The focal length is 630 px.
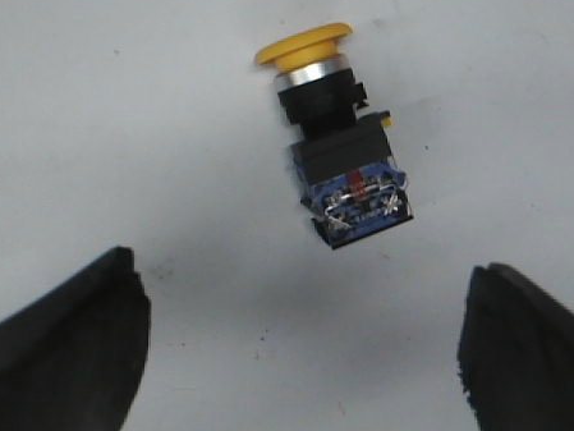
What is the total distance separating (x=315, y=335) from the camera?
252 millimetres

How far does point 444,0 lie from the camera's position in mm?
251

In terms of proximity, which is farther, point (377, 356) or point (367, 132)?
point (377, 356)

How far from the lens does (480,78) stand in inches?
9.99

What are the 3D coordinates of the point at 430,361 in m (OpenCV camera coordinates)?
(0.058, 0.058, 0.256)

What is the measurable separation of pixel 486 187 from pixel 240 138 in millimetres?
103

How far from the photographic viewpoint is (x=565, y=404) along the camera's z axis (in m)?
0.085

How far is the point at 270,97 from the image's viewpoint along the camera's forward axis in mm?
247

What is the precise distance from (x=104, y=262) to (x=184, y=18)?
15.3 cm

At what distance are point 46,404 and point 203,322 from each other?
6.33 inches

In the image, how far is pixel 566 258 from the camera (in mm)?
260

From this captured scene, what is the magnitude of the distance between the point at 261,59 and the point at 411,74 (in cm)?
6.7

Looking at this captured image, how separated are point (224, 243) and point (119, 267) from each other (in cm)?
13.5

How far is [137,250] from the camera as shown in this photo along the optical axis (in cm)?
24.4

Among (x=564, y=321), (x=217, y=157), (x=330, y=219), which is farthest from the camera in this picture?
(x=217, y=157)

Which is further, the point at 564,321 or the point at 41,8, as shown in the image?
the point at 41,8

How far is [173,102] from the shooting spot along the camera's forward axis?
24.3 centimetres

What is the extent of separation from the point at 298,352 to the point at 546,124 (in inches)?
5.45

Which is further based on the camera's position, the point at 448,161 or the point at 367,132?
the point at 448,161

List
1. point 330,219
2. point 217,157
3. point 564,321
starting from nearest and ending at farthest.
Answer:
point 564,321 < point 330,219 < point 217,157

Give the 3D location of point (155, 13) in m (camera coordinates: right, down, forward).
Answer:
(-0.051, -0.078, 0.241)

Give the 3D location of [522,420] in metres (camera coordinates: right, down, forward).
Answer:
(0.036, 0.031, 0.097)

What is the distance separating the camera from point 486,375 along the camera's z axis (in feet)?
0.363
